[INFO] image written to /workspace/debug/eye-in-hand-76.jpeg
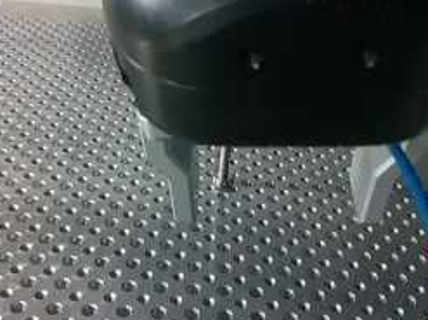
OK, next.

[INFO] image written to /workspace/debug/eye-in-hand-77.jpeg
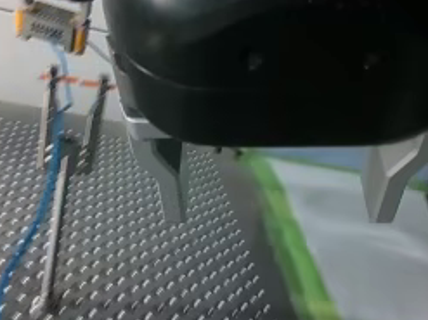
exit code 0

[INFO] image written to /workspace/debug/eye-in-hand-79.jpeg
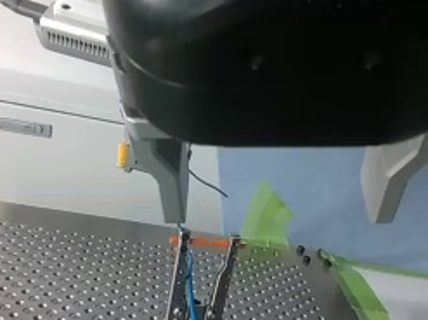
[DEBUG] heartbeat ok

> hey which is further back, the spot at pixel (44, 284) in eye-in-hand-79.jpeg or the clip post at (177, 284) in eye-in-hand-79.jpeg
spot at pixel (44, 284) in eye-in-hand-79.jpeg
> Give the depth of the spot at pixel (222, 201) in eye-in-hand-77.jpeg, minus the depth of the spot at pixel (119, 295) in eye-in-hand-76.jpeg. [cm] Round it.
27
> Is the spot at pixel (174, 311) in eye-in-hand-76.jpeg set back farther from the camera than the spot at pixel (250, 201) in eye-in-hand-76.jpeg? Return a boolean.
false
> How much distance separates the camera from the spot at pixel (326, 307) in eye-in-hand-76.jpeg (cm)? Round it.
32
